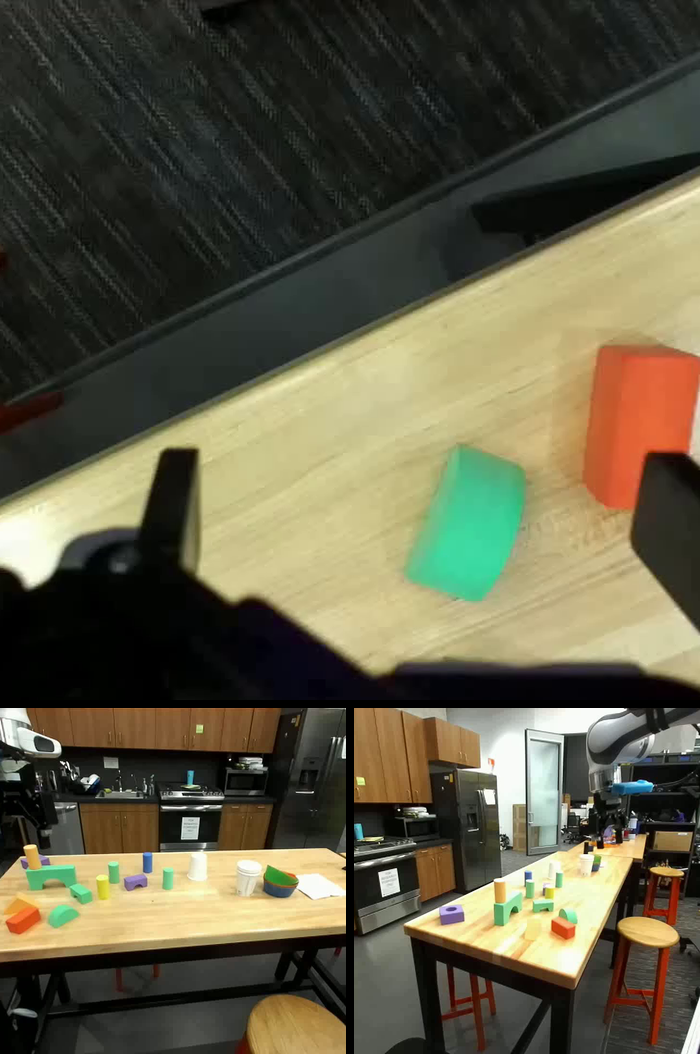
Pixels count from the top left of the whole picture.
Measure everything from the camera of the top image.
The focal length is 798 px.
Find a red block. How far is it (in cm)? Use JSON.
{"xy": [641, 420], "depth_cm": 37.9}
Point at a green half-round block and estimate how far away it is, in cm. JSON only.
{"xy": [469, 525], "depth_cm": 39.6}
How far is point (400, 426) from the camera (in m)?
0.43
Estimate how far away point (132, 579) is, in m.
0.11
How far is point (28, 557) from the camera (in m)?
0.46
